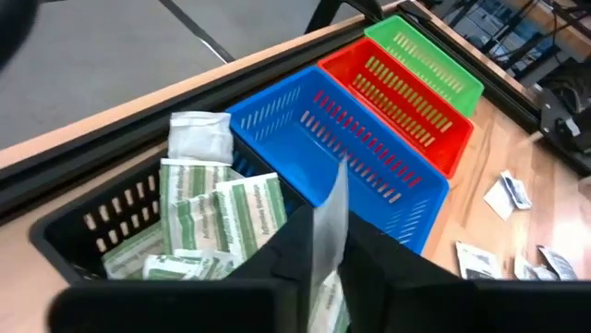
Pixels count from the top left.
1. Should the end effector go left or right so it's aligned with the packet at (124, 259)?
The packet at (124, 259) lies to the gripper's left.
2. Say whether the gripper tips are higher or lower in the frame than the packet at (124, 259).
The gripper tips are higher in the frame.
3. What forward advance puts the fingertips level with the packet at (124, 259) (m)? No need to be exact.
To be level with the packet at (124, 259), the gripper must still advance 0.03 m.
